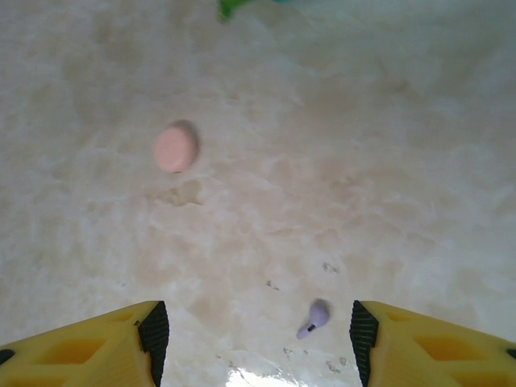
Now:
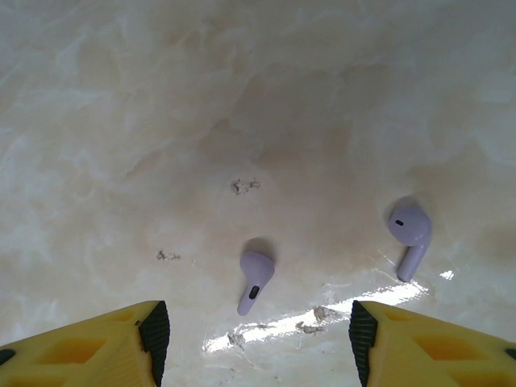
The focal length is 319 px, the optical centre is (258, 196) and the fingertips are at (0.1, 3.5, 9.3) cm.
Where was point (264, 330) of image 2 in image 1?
[306, 354]
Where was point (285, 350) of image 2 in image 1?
[312, 373]
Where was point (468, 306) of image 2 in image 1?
out of view
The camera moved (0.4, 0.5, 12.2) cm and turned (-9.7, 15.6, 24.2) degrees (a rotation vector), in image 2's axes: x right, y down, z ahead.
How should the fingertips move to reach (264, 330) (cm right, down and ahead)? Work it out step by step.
Same point in image 1: (306, 354)
Lens distortion: small
With the camera's turn undone = (306, 354) rotated by (9.7, -15.6, -24.2) degrees = (266, 277)
Shift in y = 277 - 330 = -53 px
Pixels from centre = 277 - 196 = 81 px
Depth = (focal length · move down - pixels from centre · move ahead) / shift = (319 · 0.5 - 81 · 12.2) / (-53) = (159.5 - 988.2) / (-53) = -828.7 / (-53) = 15.6 cm
Right of the camera = (x - centre x) · depth / focal length = (264 - 258) · 15.6 / 319 = 0.3 cm
Down from the camera = (y - centre y) · depth / focal length = (330 - 196) · 15.6 / 319 = 6.6 cm
From the fingertips = (right, down, depth) - fingertips = (0.3, 6.6, 15.6) - (0.1, 3.5, 9.3) = (0.2, 3.1, 6.3) cm
Between the fingers? no
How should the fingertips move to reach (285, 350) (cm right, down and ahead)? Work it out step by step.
Same point in image 1: (312, 373)
Lens distortion: small
With the camera's turn undone = (312, 373) rotated by (9.7, -15.6, -24.2) degrees = (277, 288)
Shift in y = 288 - 350 = -62 px
Pixels from centre = 288 - 196 = 92 px
Depth = (focal length · move down - pixels from centre · move ahead) / shift = (319 · 0.5 - 92 · 12.2) / (-62) = (159.5 - 1122.4) / (-62) = -962.9 / (-62) = 15.5 cm
Right of the camera = (x - centre x) · depth / focal length = (285 - 258) · 15.5 / 319 = 1.3 cm
Down from the camera = (y - centre y) · depth / focal length = (350 - 196) · 15.5 / 319 = 7.5 cm
From the fingertips = (right, down, depth) - fingertips = (1.3, 7.5, 15.5) - (0.1, 3.5, 9.3) = (1.2, 4.0, 6.2) cm
Between the fingers? no
